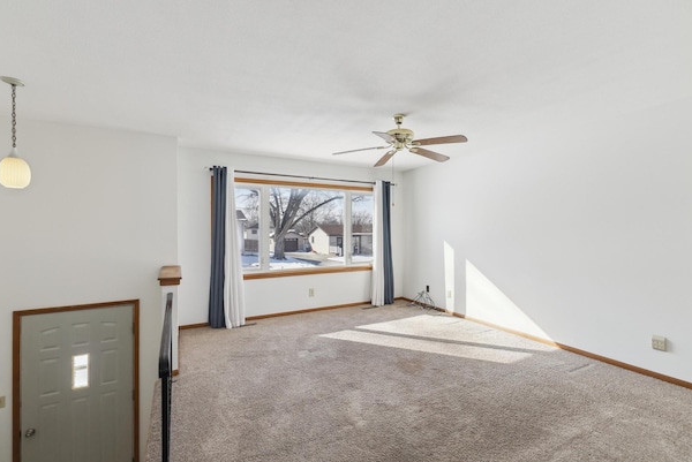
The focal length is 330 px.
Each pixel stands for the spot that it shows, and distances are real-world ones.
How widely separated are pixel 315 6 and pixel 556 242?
144 inches

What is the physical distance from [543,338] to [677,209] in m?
1.95

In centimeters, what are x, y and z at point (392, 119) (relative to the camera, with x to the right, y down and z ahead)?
(48, -114, 336)

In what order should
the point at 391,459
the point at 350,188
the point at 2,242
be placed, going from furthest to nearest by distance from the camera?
1. the point at 350,188
2. the point at 2,242
3. the point at 391,459

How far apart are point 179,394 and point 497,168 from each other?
4524mm

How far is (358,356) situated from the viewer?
3692 millimetres

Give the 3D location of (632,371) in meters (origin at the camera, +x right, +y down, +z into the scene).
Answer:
(2.78, 1.36, 3.21)

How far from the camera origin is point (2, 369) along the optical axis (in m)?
3.24

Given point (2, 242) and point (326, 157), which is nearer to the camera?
point (2, 242)

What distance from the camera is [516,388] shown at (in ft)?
9.62

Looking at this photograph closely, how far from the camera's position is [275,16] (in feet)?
5.73

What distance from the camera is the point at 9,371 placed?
10.7 feet

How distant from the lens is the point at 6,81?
8.12 ft

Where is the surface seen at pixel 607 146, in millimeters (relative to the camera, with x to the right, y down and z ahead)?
(2681, -865, 3379)

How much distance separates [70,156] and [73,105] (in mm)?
787

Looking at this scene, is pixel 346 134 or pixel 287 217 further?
pixel 287 217

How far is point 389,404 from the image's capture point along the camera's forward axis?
8.85 feet

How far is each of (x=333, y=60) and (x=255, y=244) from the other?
3.58 m

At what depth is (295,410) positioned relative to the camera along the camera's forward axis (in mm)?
2618

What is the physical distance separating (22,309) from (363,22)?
410 cm

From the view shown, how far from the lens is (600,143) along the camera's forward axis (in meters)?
3.43

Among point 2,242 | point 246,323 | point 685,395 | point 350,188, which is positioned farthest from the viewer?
point 350,188

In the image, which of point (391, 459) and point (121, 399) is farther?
point (121, 399)
